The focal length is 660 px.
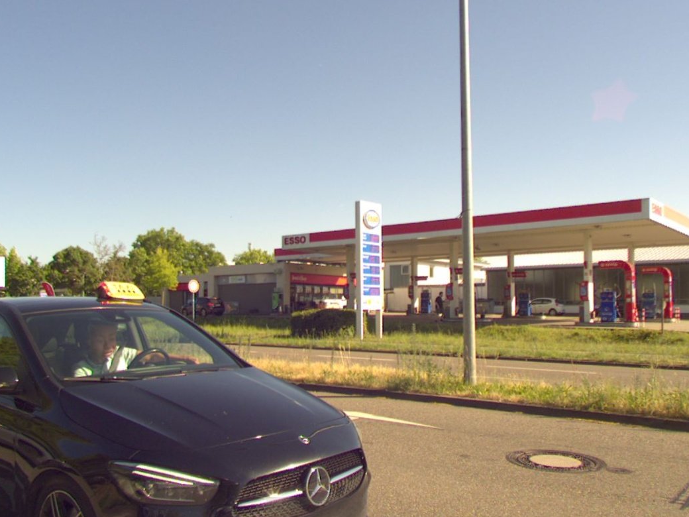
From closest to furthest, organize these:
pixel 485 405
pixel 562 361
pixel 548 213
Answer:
pixel 485 405 → pixel 562 361 → pixel 548 213

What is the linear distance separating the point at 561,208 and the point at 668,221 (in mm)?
5431

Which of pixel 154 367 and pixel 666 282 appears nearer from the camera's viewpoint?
pixel 154 367

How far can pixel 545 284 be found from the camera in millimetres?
58798

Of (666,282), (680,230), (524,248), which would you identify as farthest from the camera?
(524,248)

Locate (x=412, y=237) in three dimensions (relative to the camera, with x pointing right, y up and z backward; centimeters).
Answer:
(393, 119, -3966)

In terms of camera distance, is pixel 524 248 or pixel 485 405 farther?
pixel 524 248

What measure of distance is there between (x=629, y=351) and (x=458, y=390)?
16638mm

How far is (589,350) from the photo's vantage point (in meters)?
24.7

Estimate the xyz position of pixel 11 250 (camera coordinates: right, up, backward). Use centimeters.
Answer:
(-3624, 83, -6921)

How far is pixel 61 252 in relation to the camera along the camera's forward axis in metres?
71.1

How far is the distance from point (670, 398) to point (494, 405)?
6.70ft

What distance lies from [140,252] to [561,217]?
54.9 m

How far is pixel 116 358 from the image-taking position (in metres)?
5.11

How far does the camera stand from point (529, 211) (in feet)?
116

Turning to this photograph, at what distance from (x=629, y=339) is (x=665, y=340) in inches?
53.5

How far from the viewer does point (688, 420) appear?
25.3 ft

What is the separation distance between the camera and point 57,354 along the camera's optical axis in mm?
5037

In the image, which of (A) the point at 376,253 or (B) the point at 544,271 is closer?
(A) the point at 376,253

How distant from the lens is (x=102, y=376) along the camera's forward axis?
488cm

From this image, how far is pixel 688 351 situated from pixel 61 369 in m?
22.9

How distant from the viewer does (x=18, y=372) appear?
438 centimetres

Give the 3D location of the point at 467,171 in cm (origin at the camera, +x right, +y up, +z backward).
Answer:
(181, 125, -1011)
